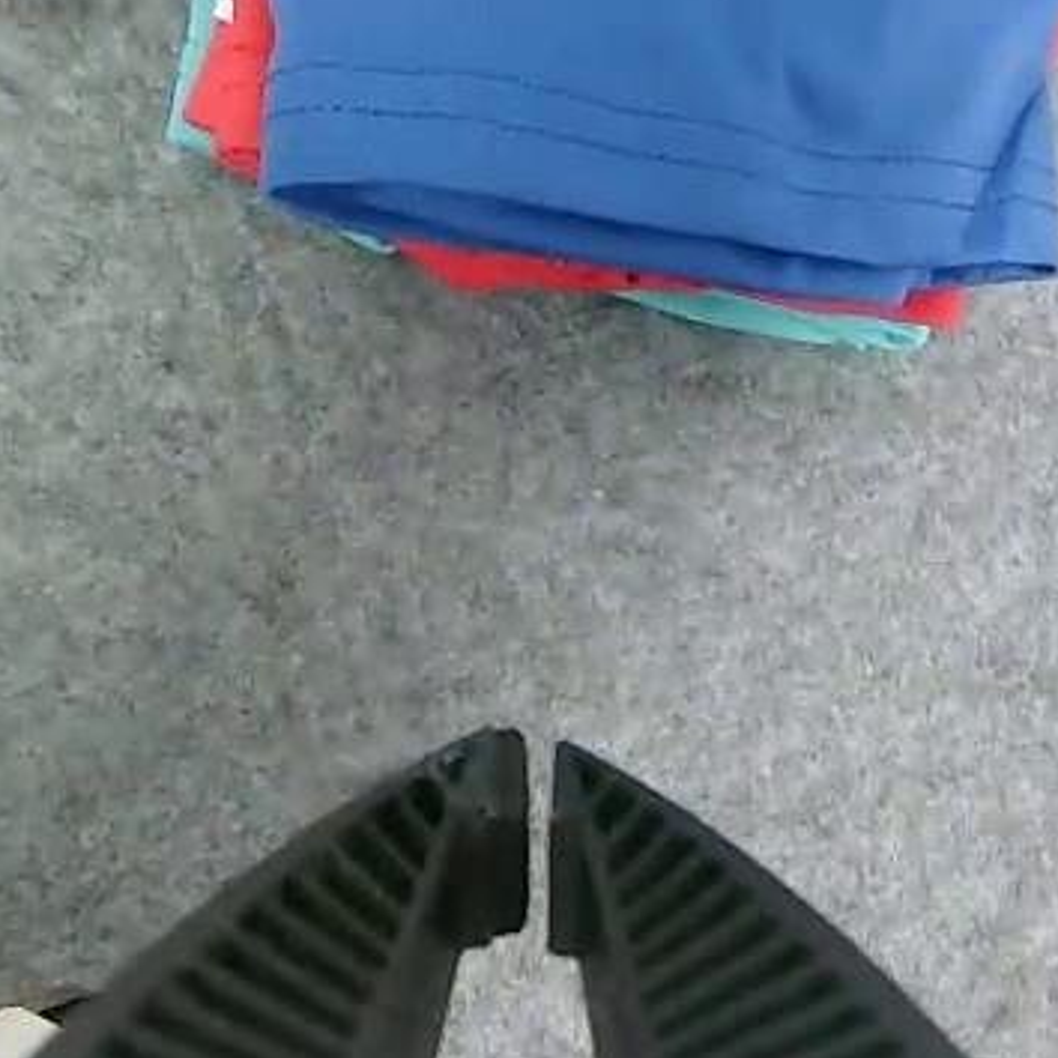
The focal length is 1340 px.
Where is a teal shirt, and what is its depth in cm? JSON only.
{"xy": [787, 327], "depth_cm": 27.2}
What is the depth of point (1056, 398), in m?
0.303
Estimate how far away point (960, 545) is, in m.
0.297
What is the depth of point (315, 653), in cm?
25.7
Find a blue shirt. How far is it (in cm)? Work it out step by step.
Position in the image: (653, 13)
Edge pixels: (273, 67), (1044, 67)
Size in the image = 1044 - 273 = 771 px
Actual size: about 13.0 cm
Depth = focal length * actual size / size in the image = 1340 * 13.0 / 771 = 22.6 cm
